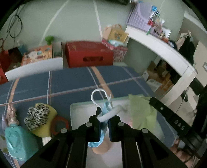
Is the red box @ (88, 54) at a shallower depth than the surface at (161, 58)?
yes
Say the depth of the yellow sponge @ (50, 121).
around 17.1 centimeters
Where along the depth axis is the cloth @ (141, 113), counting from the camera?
around 16.6 centimeters
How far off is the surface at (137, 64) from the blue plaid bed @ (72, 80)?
around 128.3 centimeters
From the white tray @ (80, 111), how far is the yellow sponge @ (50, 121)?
around 10.1 centimeters
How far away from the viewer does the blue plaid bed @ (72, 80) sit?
around 32.4 centimeters
